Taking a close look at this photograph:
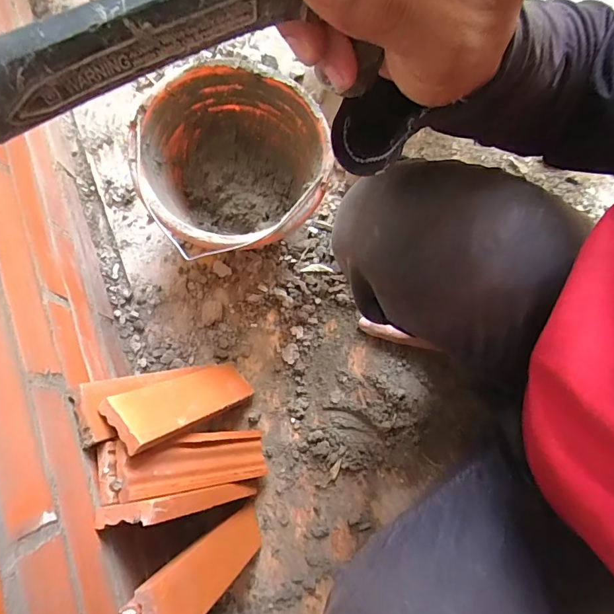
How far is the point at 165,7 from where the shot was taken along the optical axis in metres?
0.119

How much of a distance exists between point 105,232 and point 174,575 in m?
0.506

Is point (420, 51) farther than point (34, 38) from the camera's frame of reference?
Yes

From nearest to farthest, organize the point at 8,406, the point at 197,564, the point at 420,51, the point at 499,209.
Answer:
1. the point at 420,51
2. the point at 499,209
3. the point at 8,406
4. the point at 197,564

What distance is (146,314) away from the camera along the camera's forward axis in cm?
66.2

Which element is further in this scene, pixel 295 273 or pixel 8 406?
pixel 295 273

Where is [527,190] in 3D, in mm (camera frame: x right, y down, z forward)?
(165, -88, 326)

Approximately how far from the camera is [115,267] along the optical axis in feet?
2.239

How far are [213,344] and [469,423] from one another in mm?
397

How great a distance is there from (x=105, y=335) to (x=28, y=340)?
0.214 m

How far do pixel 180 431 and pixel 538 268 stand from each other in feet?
1.285

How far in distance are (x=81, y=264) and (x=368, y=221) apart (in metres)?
0.465

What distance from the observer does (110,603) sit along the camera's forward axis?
386 millimetres

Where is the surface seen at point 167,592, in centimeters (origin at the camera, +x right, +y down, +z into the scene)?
(-13.0, 26.6, 40.5)

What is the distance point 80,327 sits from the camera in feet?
1.753

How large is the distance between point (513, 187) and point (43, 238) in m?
0.506

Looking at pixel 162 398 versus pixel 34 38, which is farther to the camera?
pixel 162 398

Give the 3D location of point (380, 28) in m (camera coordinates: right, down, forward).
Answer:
(0.023, -0.087, 0.136)

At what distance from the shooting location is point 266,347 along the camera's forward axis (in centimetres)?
66.0

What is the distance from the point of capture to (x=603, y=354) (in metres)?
0.252

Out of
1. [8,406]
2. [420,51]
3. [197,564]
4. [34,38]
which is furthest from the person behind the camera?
[197,564]

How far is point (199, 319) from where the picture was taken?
65.8cm

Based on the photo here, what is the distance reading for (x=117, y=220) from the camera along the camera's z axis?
0.691 m
